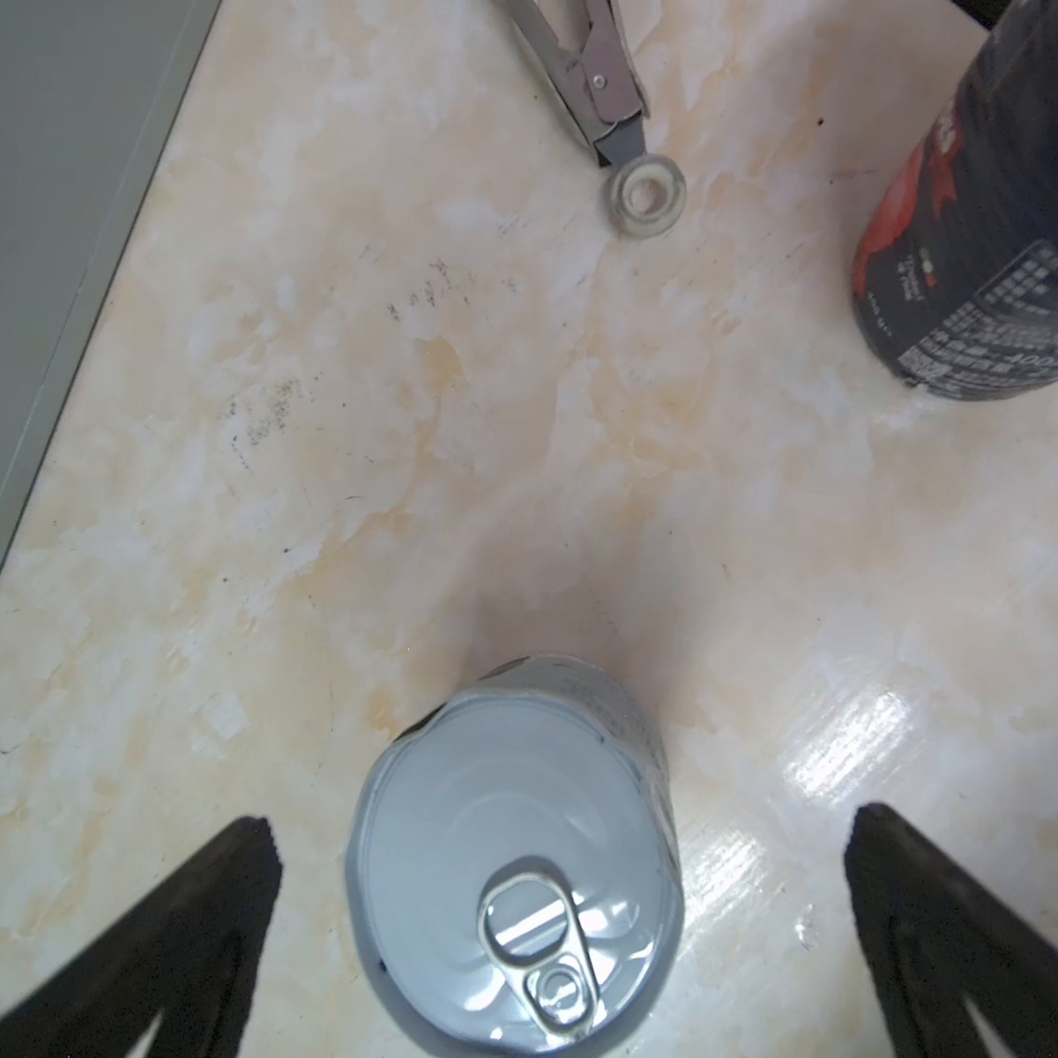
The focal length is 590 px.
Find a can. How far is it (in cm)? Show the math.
Pixel: (516, 883)
Edges: (346, 876), (675, 843)
Apparent size = sqrt((675 - 346)^2 + (876 - 843)^2) = 331 px
True size ≈ 7.5 cm
Depth = focal length * true size / apparent size = 590 * 7.5 / 331 = 13.4 cm
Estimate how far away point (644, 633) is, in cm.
19.0
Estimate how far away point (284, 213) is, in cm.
22.3
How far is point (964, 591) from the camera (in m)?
0.179
